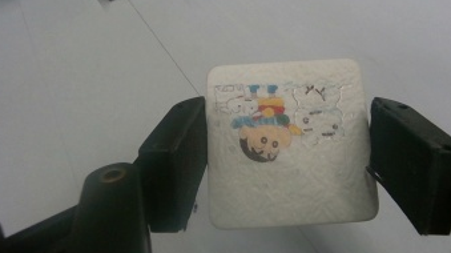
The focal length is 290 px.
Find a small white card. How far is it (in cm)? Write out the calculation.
Position in the image: (289, 179)
Edge pixels: (285, 63), (294, 224)
Span in the image = sqrt((294 - 285)**2 + (224 - 63)**2) = 161 px
Real span ~ 5.0 cm
Distance = focal length * real span / span in the image = 290 * 5.0 / 161 = 9.0 cm
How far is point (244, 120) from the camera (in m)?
0.090
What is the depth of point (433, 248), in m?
0.136
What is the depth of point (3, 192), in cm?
18.0
